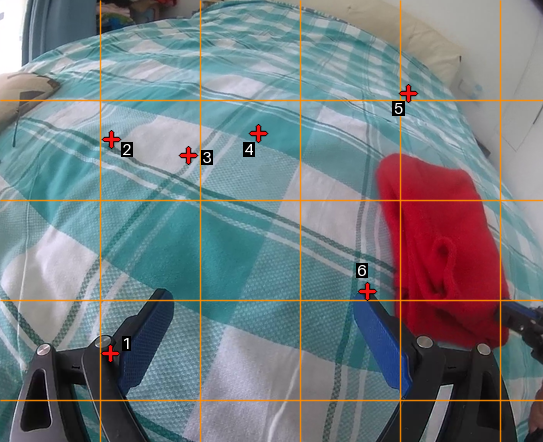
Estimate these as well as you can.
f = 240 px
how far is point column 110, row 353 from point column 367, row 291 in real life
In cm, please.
about 11.4 centimeters
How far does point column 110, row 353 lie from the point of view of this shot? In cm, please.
about 5.7 centimeters
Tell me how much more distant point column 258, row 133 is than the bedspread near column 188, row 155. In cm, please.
about 4.0 centimeters
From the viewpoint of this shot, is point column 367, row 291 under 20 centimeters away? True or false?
true
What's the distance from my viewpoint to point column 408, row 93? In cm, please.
about 83.2 centimeters
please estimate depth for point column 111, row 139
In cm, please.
about 19.7 centimeters
